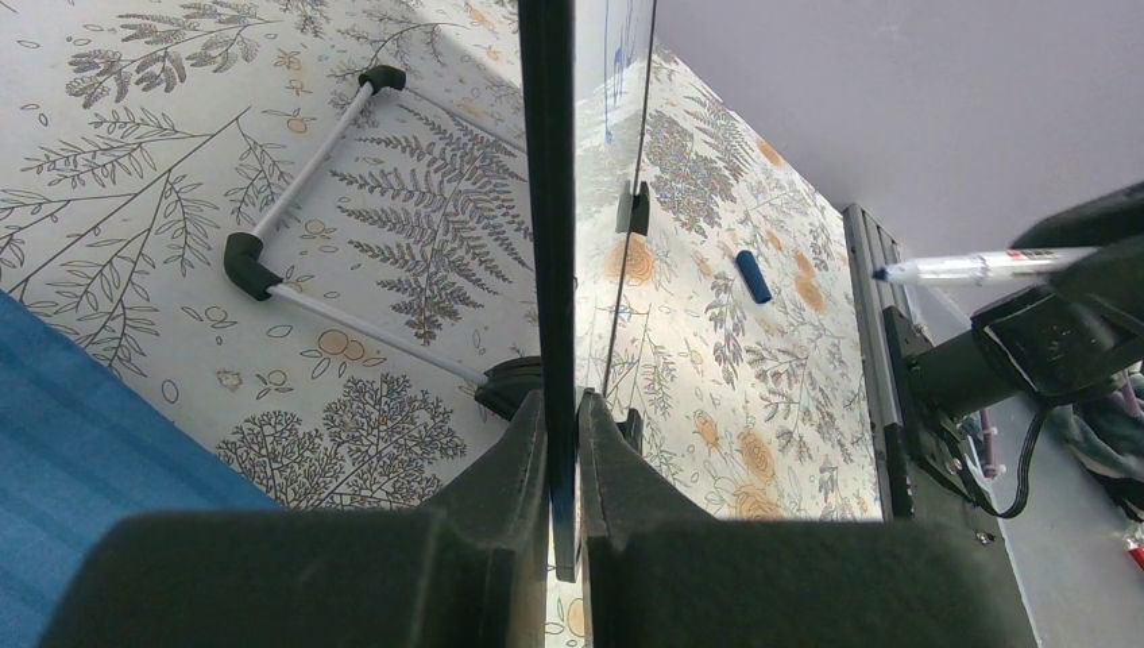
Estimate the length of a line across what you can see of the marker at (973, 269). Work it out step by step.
Actual size ≈ 6.0 cm
Edges: (876, 279), (1079, 259)
Size in pixels = √((1079 - 876)² + (279 - 259)²) = 204 px
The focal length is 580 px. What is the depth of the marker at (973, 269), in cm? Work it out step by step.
Distance = focal length × actual size / size in pixels = 580 × 6.0 / 204 = 17.1 cm
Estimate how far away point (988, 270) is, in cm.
16.2
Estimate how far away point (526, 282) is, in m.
0.285
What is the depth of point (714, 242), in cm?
44.0
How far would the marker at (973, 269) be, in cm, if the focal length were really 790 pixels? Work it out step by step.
Distance = focal length × actual size / size in pixels = 790 × 6.0 / 204 = 23.2 cm
